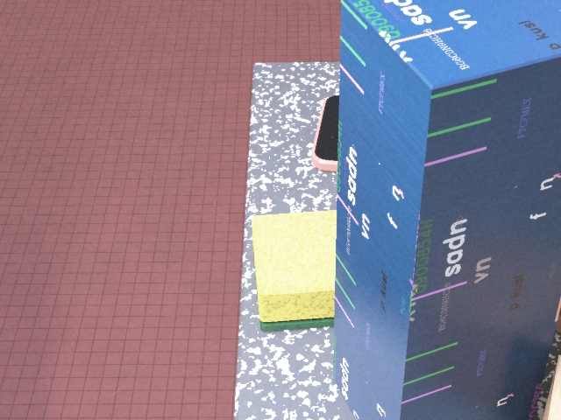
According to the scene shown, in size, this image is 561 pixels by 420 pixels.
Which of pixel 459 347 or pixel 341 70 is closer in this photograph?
pixel 341 70

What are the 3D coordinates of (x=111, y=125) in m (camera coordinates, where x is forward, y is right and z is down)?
(1.746, -0.300, -0.150)

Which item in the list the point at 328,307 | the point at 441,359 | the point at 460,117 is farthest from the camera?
the point at 328,307

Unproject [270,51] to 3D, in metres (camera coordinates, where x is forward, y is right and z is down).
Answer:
(1.922, -0.020, -0.311)

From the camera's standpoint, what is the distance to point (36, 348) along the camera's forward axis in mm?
1355

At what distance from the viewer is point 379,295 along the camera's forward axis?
1.280ft

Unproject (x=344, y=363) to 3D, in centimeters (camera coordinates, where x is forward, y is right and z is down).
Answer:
(45.9, 3.0, 7.2)

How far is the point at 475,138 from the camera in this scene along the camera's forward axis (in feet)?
1.048

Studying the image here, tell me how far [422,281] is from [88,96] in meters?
1.535

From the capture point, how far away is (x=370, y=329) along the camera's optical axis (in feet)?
1.348

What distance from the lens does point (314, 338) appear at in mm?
504

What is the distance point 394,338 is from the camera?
387 millimetres

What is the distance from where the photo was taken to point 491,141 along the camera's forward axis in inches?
12.72

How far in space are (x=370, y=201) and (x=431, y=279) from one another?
0.038 metres

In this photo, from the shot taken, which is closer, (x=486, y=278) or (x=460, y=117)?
(x=460, y=117)

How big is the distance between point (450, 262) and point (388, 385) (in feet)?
0.255

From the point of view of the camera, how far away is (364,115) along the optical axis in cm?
35.5

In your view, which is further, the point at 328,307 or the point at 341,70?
the point at 328,307

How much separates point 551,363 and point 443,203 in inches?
7.52

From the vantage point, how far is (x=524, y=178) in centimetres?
34.2

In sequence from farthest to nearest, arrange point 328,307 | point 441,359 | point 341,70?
point 328,307 > point 441,359 > point 341,70

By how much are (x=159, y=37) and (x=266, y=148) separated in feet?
4.593

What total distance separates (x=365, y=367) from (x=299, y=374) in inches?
2.47
